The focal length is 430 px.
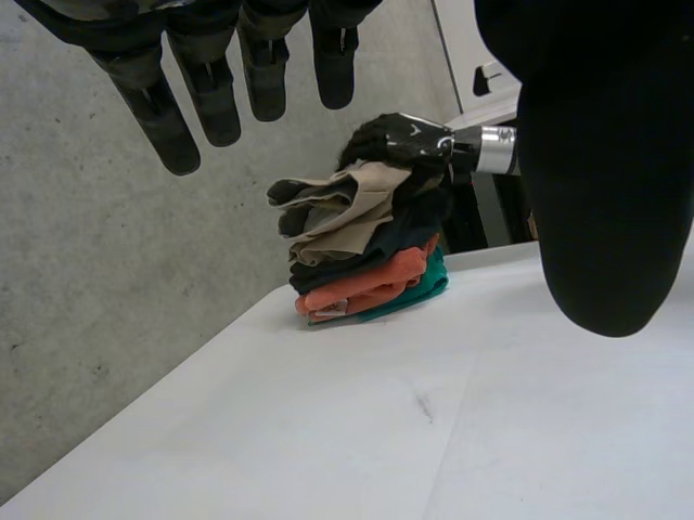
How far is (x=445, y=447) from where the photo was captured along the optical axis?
36.0cm

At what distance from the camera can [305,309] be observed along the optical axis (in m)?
0.667

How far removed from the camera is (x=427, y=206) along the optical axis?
59.6 cm

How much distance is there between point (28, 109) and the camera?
0.623 metres

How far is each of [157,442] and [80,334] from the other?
22.8 cm

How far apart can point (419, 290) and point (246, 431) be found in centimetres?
31.0

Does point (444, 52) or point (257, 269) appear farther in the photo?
point (444, 52)

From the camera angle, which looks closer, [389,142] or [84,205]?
[389,142]

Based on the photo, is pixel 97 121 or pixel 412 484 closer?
pixel 412 484

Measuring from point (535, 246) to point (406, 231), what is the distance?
0.248m

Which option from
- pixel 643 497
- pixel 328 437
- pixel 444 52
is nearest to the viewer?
pixel 643 497

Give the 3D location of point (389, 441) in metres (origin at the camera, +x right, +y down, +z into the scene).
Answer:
(0.038, 0.164, 0.391)

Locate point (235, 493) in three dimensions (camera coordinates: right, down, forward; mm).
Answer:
(-105, 216, 396)

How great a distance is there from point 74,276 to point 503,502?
0.647 m

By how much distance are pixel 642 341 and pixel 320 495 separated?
32.6cm

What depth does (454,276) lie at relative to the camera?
0.692m

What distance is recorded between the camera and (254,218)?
0.992 meters

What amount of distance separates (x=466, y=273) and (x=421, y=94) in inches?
65.27

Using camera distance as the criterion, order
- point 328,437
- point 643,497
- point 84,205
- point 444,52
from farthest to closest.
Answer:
point 444,52 → point 84,205 → point 328,437 → point 643,497

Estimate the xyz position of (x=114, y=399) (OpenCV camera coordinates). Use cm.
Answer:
(-36.9, 21.4, 66.7)

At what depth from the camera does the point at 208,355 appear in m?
0.758

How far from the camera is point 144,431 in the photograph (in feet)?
1.882

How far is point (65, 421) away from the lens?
1.986ft
